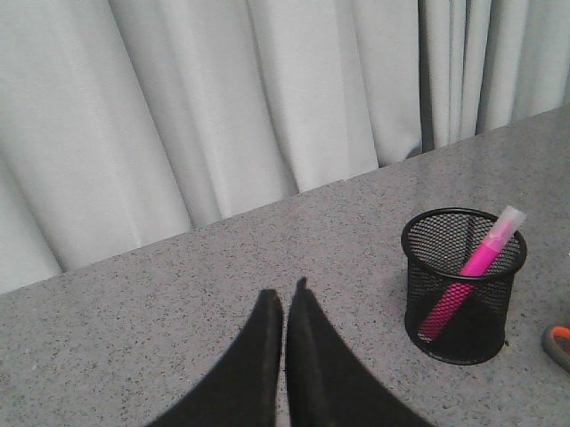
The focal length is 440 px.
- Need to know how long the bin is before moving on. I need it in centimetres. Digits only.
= 12.6
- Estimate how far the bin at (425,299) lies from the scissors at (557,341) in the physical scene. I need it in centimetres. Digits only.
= 11.6
